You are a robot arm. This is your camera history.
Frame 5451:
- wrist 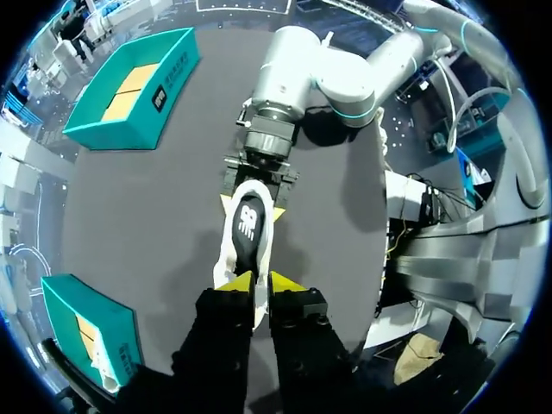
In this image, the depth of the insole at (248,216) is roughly 33.0 centimeters.
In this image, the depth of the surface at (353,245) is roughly 38.8 centimeters.
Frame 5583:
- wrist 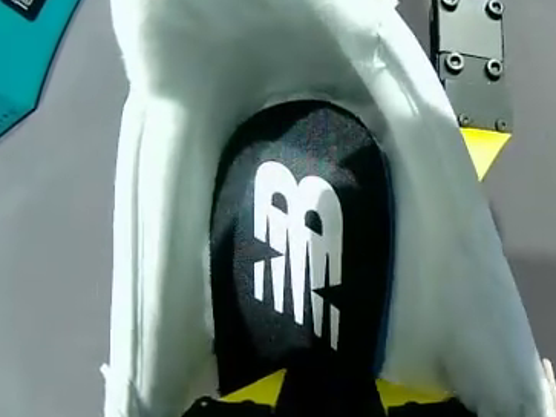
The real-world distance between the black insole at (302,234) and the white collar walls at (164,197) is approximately 4.8 centimeters.
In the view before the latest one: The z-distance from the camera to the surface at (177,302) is 32.5 centimeters.
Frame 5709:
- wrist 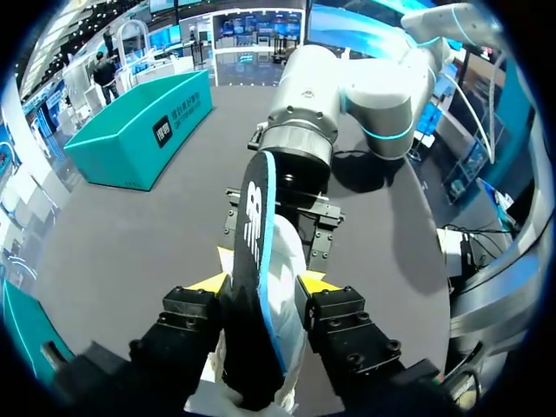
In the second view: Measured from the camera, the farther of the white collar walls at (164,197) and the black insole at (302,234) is the black insole.
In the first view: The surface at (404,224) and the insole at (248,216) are 74.2 centimeters apart.
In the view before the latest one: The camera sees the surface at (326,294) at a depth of 10.1 centimeters.
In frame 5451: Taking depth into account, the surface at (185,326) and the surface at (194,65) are 72.7 centimeters apart.
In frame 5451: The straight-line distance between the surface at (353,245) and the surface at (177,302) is 42.1 centimeters.
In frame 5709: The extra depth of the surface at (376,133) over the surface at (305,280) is 12.0 centimeters.
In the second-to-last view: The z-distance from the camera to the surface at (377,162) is 9.7 centimeters.
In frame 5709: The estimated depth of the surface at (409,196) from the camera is 32.2 centimeters.
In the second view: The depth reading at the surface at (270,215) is 10.8 centimeters.
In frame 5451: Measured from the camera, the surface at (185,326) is 31.7 centimeters away.
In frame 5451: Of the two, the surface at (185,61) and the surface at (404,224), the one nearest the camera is the surface at (185,61).
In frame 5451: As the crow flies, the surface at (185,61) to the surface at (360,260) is 70.4 centimeters.
